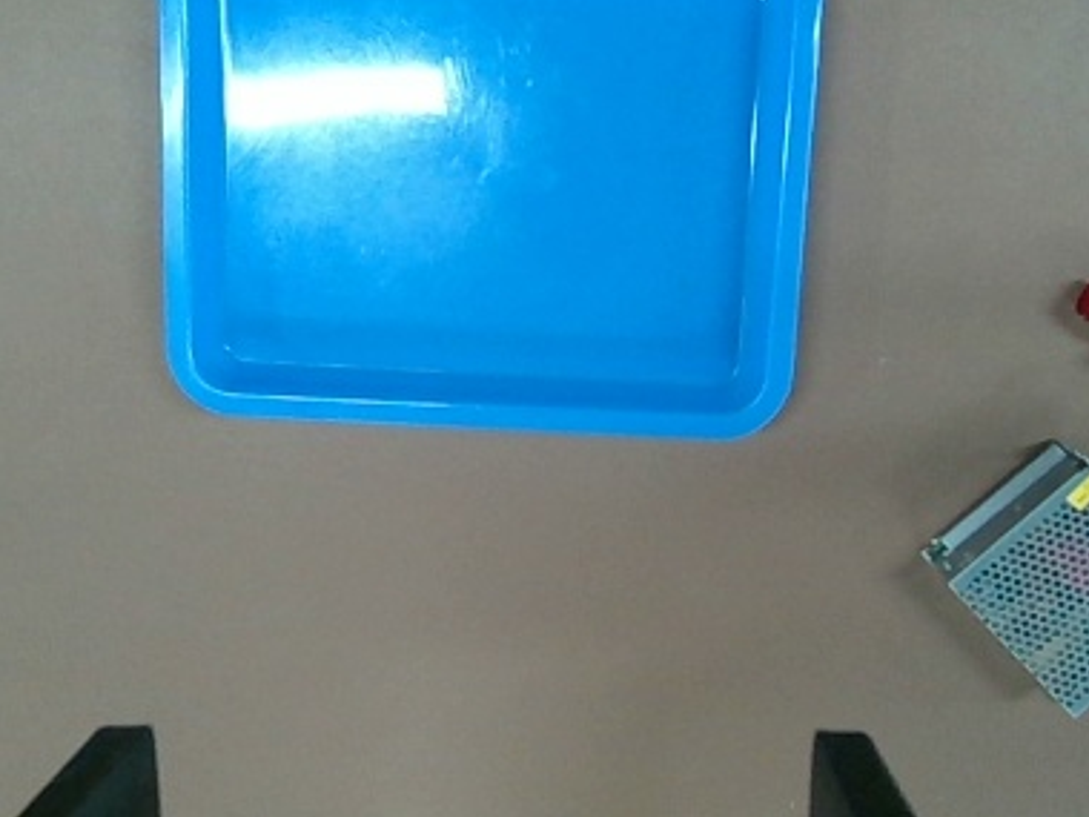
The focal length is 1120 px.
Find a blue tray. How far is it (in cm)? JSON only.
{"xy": [491, 161], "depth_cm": 59.8}
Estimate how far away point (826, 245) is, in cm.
60.5
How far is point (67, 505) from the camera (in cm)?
63.9
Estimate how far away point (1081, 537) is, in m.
0.593
